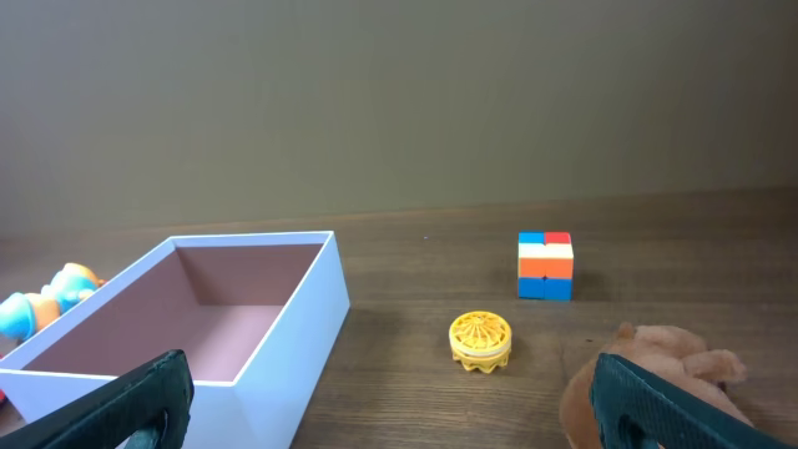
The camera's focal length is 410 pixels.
Question: Are my finger tips less than 700 mm off from the box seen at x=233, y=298?
Answer: yes

